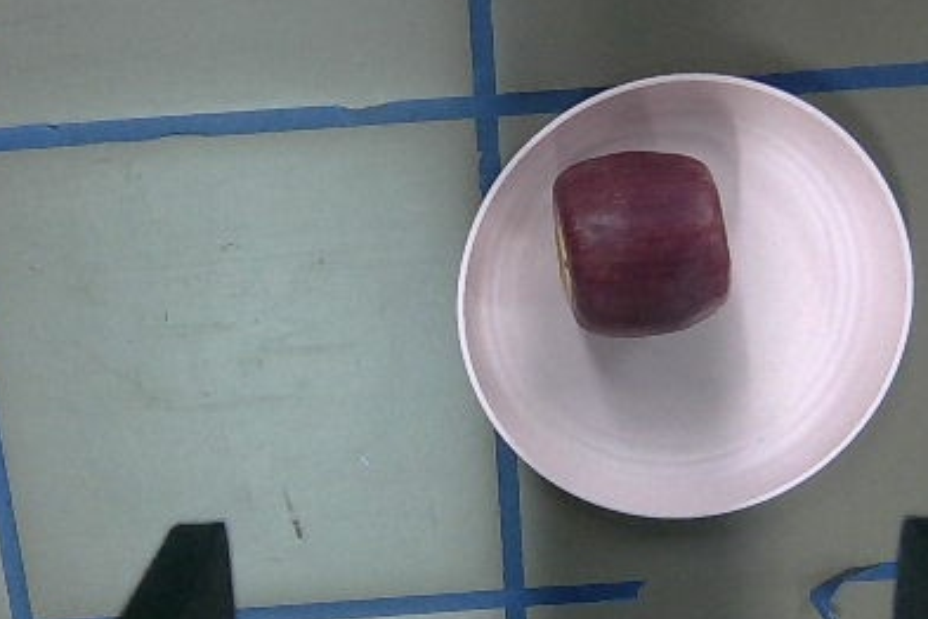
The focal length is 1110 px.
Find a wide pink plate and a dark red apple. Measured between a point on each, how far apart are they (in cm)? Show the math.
Wide pink plate: pixel (707, 419), depth ≈ 51.0 cm
Dark red apple: pixel (643, 253), depth ≈ 41.5 cm
Difference in the image plane ≈ 8.6 cm
Depth difference = 51.0 − 41.5 = 9.5 cm
Total distance = √(difference in the image plane² + depth difference²) = √(8.6² + 9.5²) = 12.8 cm
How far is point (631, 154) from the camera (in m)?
0.442
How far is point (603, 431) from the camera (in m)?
0.508
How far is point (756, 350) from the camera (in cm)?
50.4
